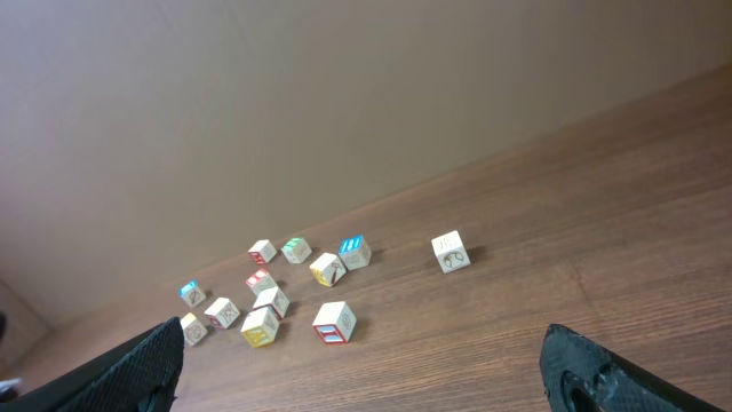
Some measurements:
Would the shell-and-W cube at (260, 326) survive a crop that discards everything to the right of the gripper?

yes

Picture a shutter sliding down over the image from the top. Which gets covered first: the shell-and-W cube at (260, 326) or the blue-faced cube at (355, 251)?

the blue-faced cube

If you read the image row by row starting at the bottom edge, which of the cream cube at (334, 324) or the blue-faced cube at (355, 251) comes up first?

the cream cube

Scanning the image from left to right, would you reach the shell-and-W cube at (260, 326) before or after the gripper?

before

